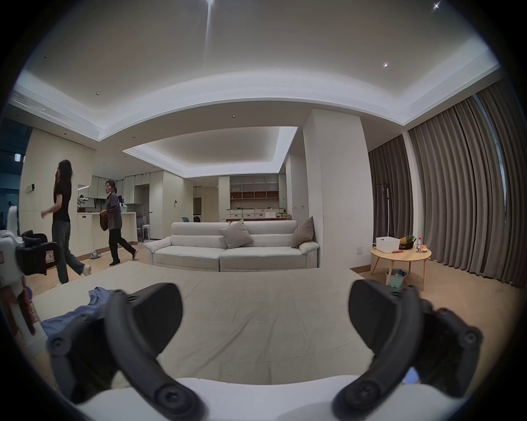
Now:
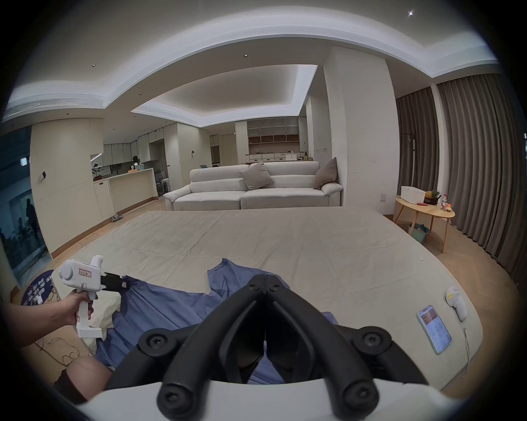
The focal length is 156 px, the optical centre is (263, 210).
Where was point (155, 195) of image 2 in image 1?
[135, 240]
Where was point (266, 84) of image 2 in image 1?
[249, 143]
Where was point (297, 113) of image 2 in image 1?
[277, 171]
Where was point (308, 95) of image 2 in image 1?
[288, 154]
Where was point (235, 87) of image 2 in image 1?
[221, 143]
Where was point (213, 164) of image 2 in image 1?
[194, 216]
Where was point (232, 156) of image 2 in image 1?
[213, 209]
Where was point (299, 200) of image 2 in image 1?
[277, 259]
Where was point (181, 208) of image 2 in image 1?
[160, 261]
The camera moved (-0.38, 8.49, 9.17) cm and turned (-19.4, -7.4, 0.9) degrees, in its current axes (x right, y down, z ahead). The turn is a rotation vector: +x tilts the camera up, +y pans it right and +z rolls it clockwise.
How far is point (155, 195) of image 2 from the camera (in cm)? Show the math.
Match in image 1: (135, 240)
Lens distortion: too large to triangulate
Estimated depth: about 403.3 cm
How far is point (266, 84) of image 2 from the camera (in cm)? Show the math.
Match in image 1: (249, 143)
Lens distortion: too large to triangulate
Estimated depth: about 291.0 cm
